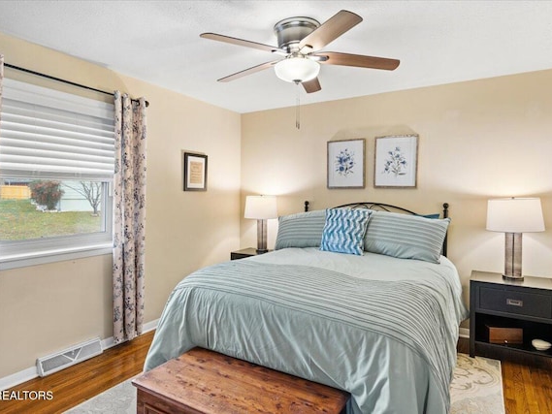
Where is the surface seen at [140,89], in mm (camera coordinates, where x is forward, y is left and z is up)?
(3258, 1268, 1094)

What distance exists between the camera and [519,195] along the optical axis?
303cm

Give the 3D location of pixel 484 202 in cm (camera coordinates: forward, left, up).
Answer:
(318, -189, 4)

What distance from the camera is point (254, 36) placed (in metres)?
2.35

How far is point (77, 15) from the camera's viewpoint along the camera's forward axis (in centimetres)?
210

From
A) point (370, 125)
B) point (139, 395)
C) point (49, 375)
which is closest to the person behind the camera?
point (139, 395)

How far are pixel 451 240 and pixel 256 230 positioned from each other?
2255 mm

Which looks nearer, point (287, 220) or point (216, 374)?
point (216, 374)

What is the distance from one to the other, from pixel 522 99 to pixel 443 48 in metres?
1.05

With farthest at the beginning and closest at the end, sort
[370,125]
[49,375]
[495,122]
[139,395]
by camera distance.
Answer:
1. [370,125]
2. [495,122]
3. [49,375]
4. [139,395]

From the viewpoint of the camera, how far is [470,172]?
127 inches

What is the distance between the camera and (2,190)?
244 centimetres

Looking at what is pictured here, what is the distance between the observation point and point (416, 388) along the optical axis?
1427 mm

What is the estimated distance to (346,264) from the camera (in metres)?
2.60

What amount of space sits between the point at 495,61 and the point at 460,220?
1379mm

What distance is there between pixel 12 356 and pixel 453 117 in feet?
13.3

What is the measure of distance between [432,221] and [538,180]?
37.4 inches

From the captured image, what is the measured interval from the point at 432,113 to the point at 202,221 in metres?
2.68

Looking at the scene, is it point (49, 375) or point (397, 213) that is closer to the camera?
point (49, 375)

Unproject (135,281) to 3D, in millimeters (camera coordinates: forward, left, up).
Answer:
(3166, 1276, -677)

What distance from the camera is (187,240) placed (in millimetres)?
3844

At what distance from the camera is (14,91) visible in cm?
240

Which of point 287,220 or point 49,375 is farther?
point 287,220
